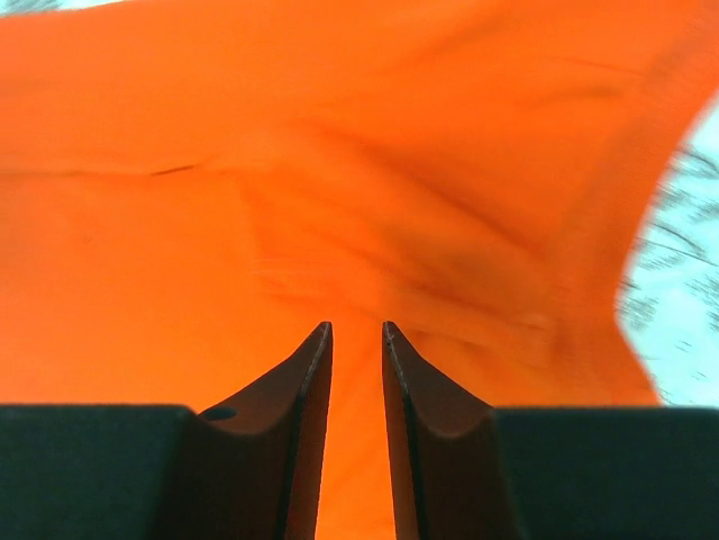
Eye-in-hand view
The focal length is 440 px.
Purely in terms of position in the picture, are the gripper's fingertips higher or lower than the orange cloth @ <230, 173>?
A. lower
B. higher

A. lower

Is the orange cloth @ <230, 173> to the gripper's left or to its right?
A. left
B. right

A. left

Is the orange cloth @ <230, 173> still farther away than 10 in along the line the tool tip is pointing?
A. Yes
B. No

B. No

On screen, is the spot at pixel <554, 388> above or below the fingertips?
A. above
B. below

B. below

